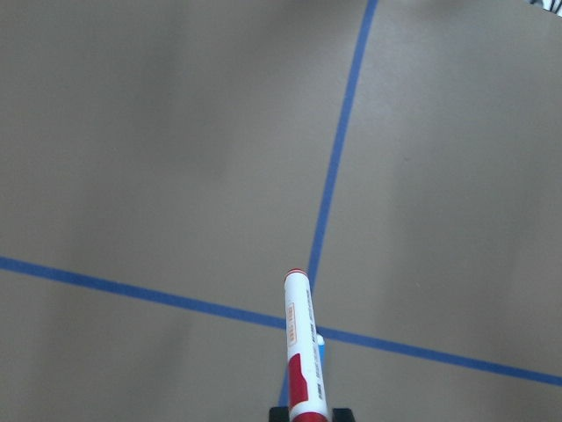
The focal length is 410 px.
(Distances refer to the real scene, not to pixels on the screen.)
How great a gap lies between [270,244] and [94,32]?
248mm

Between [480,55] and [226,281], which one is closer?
[226,281]

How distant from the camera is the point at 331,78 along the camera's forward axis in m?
0.405

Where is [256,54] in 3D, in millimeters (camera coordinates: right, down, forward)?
(-23, -151, 391)

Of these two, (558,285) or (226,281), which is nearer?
(226,281)

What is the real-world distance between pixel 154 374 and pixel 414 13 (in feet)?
1.436

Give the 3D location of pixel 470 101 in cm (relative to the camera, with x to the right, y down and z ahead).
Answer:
(20.2, -11.9, 43.5)

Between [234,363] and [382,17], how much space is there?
0.372 metres

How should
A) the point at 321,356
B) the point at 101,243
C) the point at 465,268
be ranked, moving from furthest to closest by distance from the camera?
the point at 465,268, the point at 321,356, the point at 101,243

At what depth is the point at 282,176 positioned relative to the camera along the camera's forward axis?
0.392m

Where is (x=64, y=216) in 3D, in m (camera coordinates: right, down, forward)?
(-0.187, 0.003, 0.352)

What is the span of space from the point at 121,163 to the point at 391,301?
0.949 feet

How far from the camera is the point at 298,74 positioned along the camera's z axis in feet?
1.309

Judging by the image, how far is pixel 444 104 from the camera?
42.9 centimetres

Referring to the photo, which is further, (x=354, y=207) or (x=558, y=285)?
(x=558, y=285)

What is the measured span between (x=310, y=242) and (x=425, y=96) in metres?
0.196

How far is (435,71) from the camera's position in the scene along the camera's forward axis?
42.8 cm

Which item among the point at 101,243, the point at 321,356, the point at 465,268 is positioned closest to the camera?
the point at 101,243

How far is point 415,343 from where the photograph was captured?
41.4 centimetres

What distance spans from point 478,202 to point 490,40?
178 mm

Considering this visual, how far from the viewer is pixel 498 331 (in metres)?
0.433

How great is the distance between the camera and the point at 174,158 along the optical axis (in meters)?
0.372

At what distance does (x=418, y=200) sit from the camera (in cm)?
42.0
